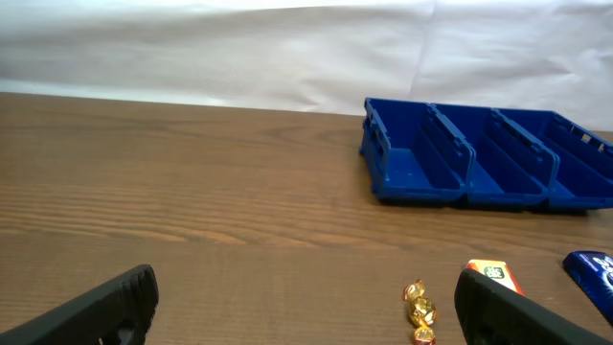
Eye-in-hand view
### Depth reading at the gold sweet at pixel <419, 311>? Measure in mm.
About 256 millimetres

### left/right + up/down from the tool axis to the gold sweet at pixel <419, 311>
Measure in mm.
92 millimetres right, 143 millimetres down

